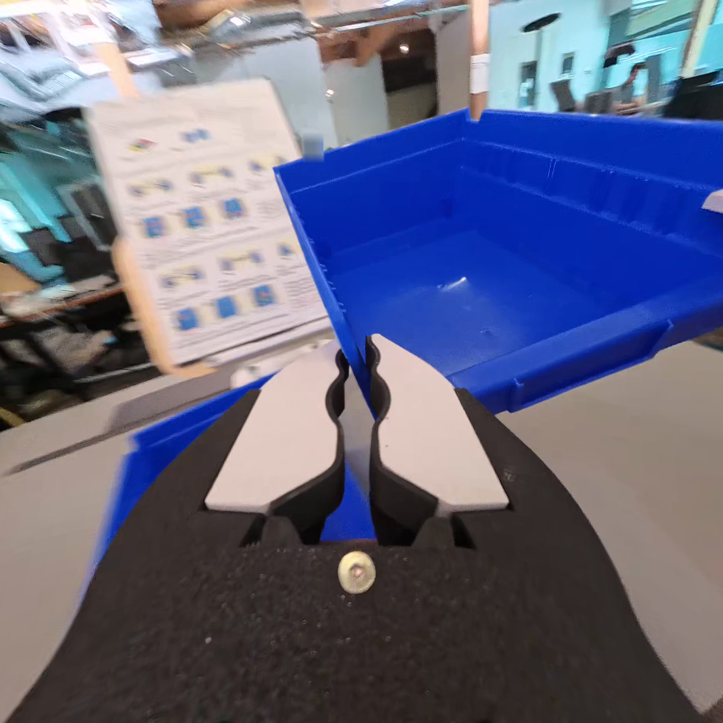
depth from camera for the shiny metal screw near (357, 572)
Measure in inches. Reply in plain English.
It's about 2.0 inches away.
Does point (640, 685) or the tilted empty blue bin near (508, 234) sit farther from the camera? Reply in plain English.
Looks like the tilted empty blue bin near (508, 234).
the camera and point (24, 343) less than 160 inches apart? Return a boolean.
True
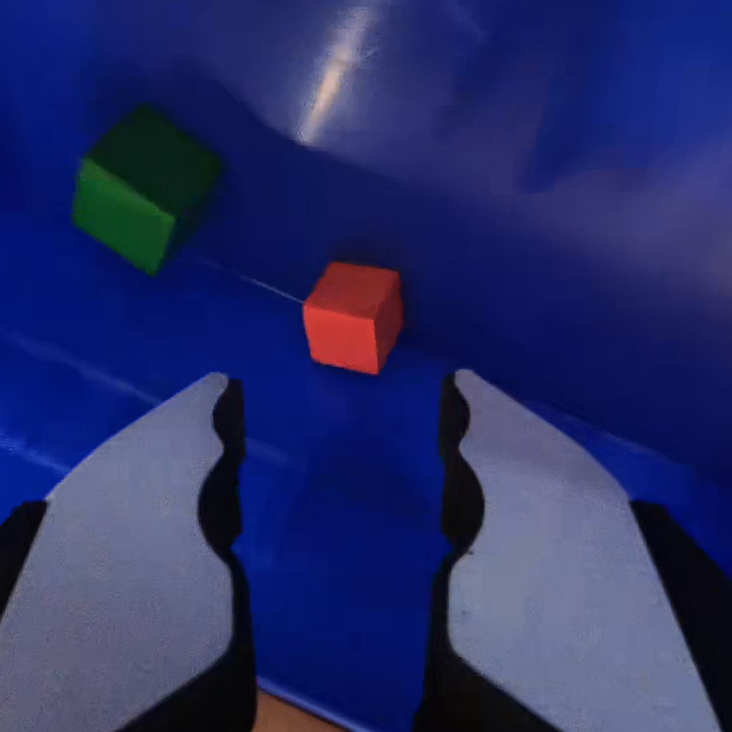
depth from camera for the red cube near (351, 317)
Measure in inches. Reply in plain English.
It's about 6.6 inches away.
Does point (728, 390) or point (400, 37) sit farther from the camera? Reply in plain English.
Looks like point (728, 390).
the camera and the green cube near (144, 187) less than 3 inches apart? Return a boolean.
False
